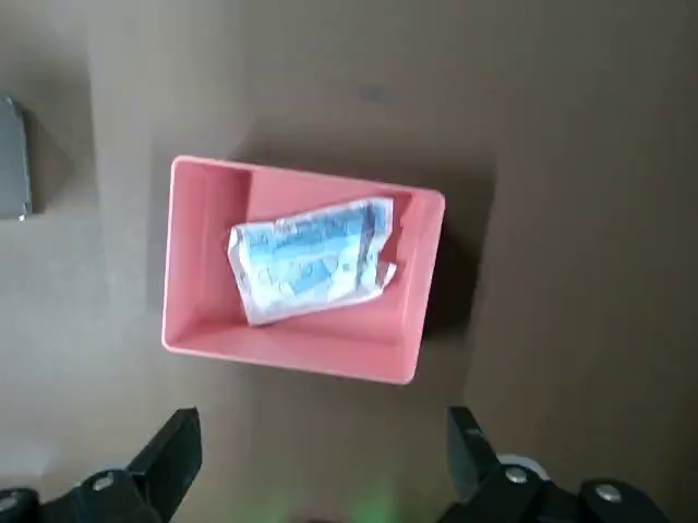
How distant is the wrapped new mask at x=310, y=259 from the gripper fingertips (metres)? -> About 0.429m.
Give the depth of the pink box at x=289, y=353 relative to the camera. (in metres) -> About 0.559m.
What's the sideways correction so the jaws line up with the pink box at x=289, y=353 (metres)? -> Left by 0.073m.
